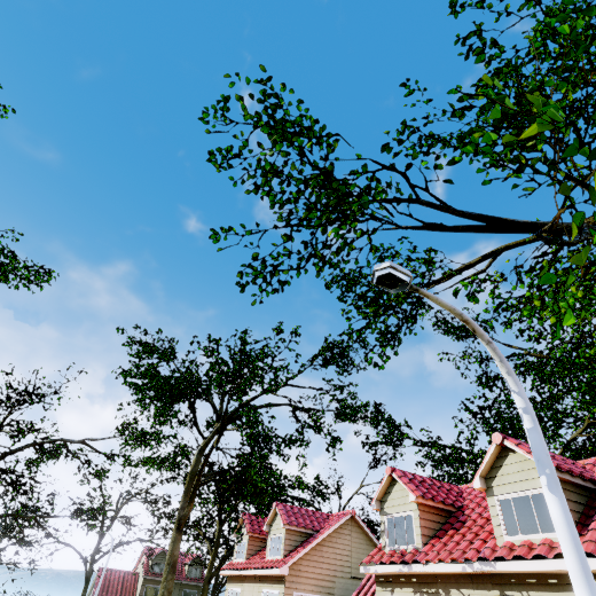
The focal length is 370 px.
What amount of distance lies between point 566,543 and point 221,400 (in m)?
39.2

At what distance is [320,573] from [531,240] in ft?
63.2

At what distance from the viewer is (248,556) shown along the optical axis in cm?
2334

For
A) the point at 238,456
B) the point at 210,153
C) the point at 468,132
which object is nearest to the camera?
the point at 468,132

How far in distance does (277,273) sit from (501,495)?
9.34 m

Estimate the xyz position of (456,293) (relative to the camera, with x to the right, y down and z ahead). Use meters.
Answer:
(3.82, -0.12, 8.85)

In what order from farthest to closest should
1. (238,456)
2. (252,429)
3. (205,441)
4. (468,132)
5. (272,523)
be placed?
(205,441), (238,456), (252,429), (272,523), (468,132)

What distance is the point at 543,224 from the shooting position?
697 cm

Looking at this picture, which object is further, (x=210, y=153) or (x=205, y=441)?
(x=205, y=441)

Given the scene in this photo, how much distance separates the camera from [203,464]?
105 feet

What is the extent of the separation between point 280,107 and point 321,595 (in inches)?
889

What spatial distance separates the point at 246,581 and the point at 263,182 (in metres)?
23.7

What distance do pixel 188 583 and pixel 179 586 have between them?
1.23 meters

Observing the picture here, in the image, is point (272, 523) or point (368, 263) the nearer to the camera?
point (368, 263)

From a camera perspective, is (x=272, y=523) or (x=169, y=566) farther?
(x=169, y=566)

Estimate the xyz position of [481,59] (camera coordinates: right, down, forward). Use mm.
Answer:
(2531, -3305, 4988)

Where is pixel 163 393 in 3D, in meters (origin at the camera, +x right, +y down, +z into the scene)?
(-12.80, 8.98, 34.96)

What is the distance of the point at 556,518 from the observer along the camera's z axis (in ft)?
13.6

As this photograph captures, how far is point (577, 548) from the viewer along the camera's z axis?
393cm

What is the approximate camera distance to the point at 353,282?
56.2ft

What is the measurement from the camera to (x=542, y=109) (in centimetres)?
228

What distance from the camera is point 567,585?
8885mm

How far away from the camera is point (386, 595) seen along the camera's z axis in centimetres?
1317
